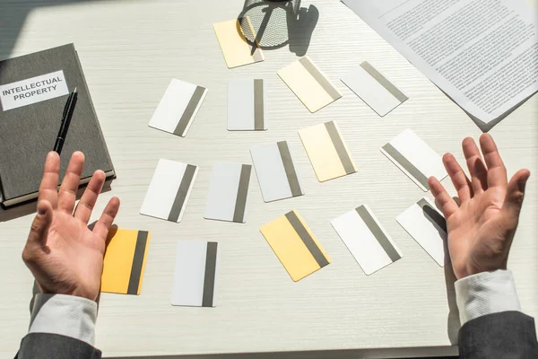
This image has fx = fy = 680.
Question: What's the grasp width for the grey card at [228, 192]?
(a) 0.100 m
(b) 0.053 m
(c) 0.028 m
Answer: (b) 0.053 m

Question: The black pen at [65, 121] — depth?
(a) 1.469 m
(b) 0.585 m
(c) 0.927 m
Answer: (c) 0.927 m

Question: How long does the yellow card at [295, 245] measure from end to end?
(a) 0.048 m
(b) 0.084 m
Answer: (b) 0.084 m

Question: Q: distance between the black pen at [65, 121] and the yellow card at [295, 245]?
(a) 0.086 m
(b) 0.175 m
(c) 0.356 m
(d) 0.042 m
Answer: (c) 0.356 m

